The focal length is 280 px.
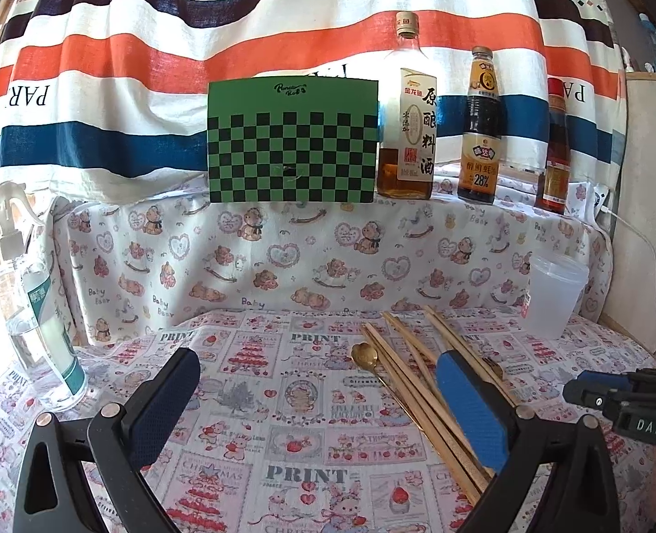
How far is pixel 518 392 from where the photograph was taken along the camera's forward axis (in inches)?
8.30

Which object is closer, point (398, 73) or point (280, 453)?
point (280, 453)

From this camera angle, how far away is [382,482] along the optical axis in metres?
0.143

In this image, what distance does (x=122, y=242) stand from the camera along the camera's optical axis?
300 mm

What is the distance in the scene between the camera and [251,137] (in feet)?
0.821

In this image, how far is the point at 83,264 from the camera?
29.5 cm

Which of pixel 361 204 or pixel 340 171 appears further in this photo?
pixel 361 204

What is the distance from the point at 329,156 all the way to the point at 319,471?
27.3 cm

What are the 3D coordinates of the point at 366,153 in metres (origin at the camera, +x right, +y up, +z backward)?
(0.039, 0.114, -0.266)

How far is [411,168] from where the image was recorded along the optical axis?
0.310 meters

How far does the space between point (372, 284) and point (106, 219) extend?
0.366 meters

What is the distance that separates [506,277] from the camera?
0.355 m

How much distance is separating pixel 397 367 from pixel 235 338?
0.579 ft

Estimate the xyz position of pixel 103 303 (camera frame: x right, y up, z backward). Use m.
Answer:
(-0.340, -0.055, -0.322)

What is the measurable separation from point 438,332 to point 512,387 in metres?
0.121

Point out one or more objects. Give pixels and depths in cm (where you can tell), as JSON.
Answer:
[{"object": "spoon", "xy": [364, 355], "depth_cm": 26.5}, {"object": "spray bottle", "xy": [35, 312]}, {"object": "green checkered box", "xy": [292, 141], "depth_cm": 25.6}, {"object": "wooden board", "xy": [650, 193]}]

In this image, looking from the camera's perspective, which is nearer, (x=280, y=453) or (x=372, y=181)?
(x=280, y=453)

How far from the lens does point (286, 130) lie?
0.821 ft
